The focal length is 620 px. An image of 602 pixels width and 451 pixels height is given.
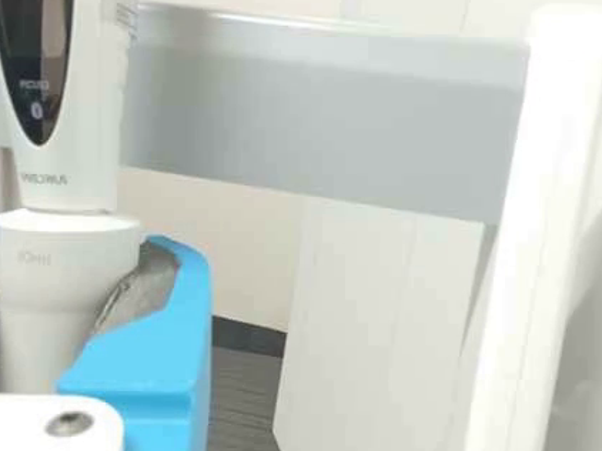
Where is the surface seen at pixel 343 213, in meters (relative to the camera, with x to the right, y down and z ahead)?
(0.028, -0.008, 0.412)

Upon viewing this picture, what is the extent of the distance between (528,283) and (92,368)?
4.96 inches

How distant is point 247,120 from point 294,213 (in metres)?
0.866

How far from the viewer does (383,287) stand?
13.80 inches

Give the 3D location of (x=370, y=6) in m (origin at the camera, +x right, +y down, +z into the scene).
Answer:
(0.042, -0.134, 0.378)

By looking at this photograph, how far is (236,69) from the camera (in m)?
0.180

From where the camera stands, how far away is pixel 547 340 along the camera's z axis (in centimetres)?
17.1

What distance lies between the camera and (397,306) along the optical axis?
33.2cm

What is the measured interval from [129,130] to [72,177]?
0.082 meters

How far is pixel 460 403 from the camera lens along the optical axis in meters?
0.187

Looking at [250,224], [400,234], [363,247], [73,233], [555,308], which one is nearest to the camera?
[73,233]

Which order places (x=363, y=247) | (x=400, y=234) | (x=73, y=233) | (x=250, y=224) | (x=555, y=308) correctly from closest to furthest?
1. (x=73, y=233)
2. (x=555, y=308)
3. (x=400, y=234)
4. (x=363, y=247)
5. (x=250, y=224)

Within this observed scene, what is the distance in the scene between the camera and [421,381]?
0.306 meters

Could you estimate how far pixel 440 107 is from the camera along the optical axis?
0.174 m

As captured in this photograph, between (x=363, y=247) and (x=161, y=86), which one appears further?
(x=363, y=247)

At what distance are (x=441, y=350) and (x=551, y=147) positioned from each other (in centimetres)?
14.3

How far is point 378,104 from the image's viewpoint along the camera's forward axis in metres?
0.176

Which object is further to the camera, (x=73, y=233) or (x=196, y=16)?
(x=196, y=16)

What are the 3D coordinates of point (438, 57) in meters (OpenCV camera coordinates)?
(0.038, -0.047, 0.173)

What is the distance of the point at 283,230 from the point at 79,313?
951mm

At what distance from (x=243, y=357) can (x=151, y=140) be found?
0.556 meters

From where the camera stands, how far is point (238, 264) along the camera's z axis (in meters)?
1.102

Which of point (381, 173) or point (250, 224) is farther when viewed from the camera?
point (250, 224)
